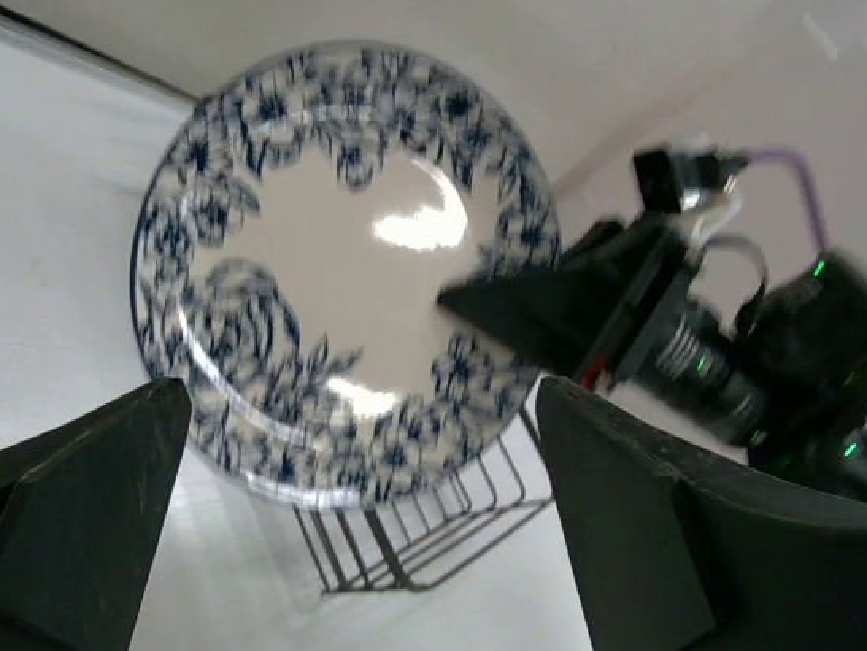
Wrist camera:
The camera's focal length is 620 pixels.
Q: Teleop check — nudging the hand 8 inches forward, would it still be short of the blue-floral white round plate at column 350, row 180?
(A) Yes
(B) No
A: B
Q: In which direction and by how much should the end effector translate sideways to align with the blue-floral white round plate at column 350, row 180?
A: Left by 0.4 inches.
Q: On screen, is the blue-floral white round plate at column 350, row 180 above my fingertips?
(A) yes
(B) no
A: A
